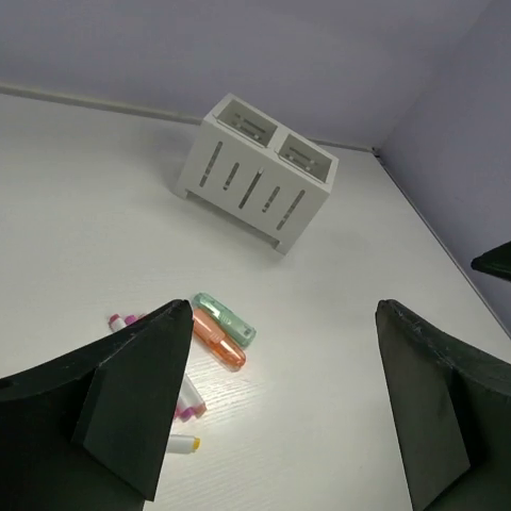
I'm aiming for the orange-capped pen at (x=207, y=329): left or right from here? Left.
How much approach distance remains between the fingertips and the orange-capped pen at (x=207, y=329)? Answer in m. Looks like 0.154 meters.
